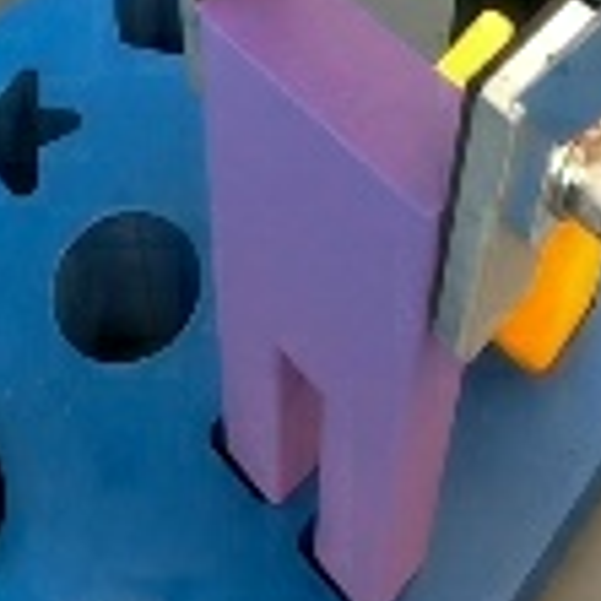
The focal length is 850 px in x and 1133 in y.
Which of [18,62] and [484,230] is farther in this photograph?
[18,62]

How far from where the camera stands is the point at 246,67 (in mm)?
146

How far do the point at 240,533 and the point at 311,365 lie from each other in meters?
0.051

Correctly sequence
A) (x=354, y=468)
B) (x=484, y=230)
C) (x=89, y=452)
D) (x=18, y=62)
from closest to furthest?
1. (x=484, y=230)
2. (x=354, y=468)
3. (x=89, y=452)
4. (x=18, y=62)

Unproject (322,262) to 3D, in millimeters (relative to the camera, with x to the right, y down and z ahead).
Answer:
(4, -5, 153)

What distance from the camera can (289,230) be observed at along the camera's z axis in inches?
6.17

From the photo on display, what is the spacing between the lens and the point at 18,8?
0.997 ft

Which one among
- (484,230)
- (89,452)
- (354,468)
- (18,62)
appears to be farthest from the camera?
(18,62)

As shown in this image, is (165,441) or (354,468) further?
(165,441)

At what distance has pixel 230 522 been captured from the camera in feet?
0.684

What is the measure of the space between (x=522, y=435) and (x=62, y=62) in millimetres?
178

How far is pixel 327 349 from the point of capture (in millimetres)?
165

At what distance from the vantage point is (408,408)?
6.08 inches

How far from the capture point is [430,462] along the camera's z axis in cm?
17.9

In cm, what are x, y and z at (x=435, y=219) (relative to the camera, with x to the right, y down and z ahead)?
(2.0, -0.9, 12.8)

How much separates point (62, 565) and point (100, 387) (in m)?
0.039

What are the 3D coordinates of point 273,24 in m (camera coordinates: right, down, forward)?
(-0.005, -0.036, 0.149)

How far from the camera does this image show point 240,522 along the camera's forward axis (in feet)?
0.684

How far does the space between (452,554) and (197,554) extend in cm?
6.2

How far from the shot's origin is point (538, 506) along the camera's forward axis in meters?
0.212

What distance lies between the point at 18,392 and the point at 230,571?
0.231 ft

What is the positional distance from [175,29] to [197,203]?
103 mm
